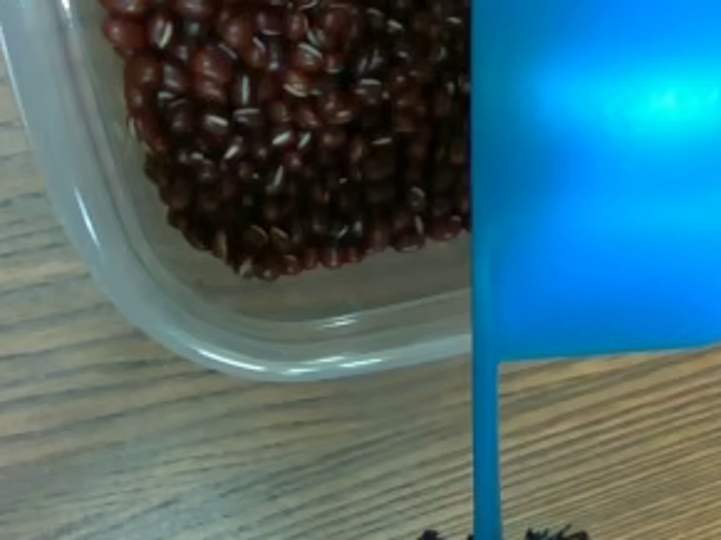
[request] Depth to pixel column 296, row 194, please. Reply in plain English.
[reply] Depth: 0.181 meters.
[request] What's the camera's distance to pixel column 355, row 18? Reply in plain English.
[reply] Approximately 0.172 meters.
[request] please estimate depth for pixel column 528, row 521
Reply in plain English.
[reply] Somewhere near 0.260 meters.
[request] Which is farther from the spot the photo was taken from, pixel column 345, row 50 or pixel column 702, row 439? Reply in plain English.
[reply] That's pixel column 702, row 439.
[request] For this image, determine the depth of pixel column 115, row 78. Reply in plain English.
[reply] The depth is 0.169 meters.
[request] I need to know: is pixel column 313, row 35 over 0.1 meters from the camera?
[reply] yes
